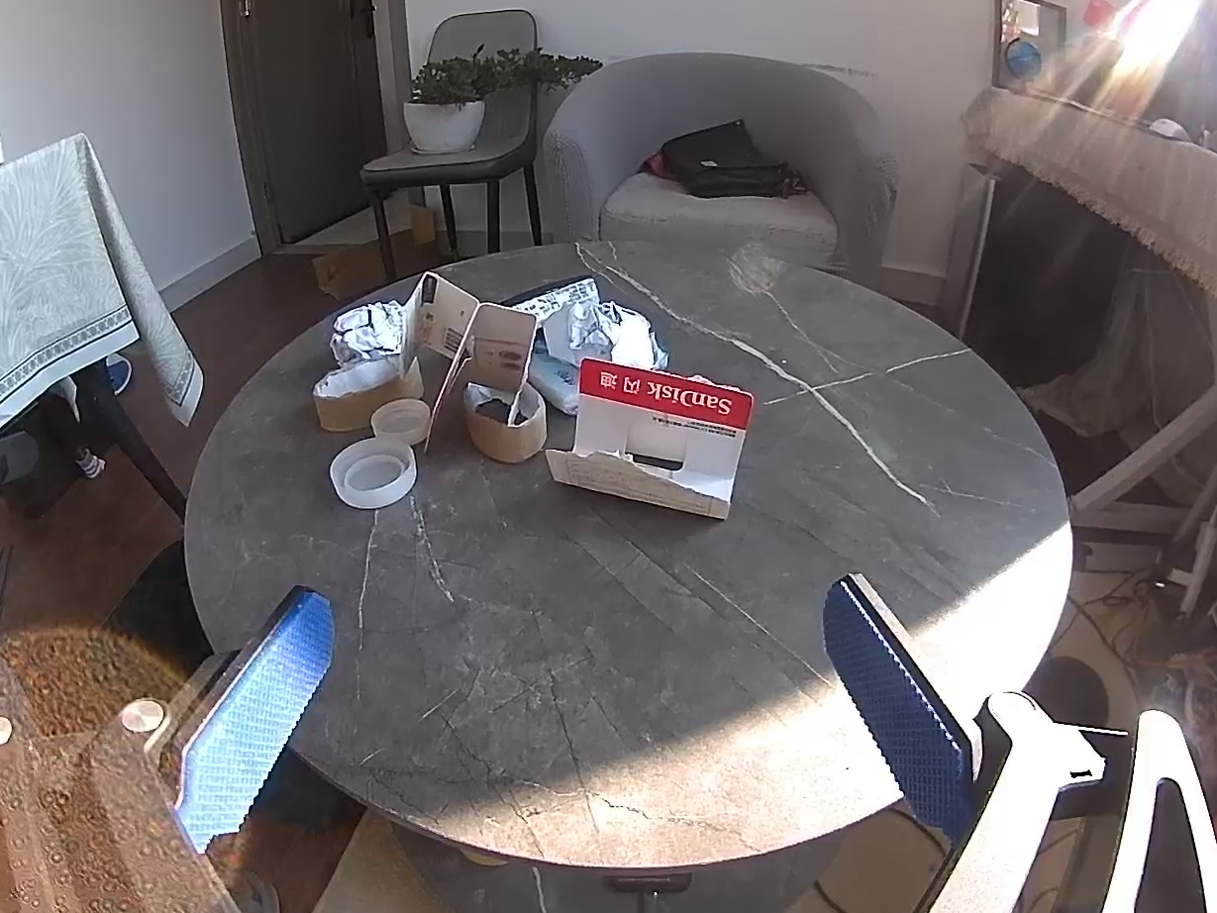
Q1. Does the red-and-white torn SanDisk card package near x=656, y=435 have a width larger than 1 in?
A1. Yes.

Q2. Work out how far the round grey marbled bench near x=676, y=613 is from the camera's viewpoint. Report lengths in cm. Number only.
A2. 20.6

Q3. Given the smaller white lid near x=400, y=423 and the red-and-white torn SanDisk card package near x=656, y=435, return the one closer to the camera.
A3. red-and-white torn SanDisk card package

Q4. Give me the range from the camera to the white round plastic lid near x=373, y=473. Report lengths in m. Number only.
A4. 0.274

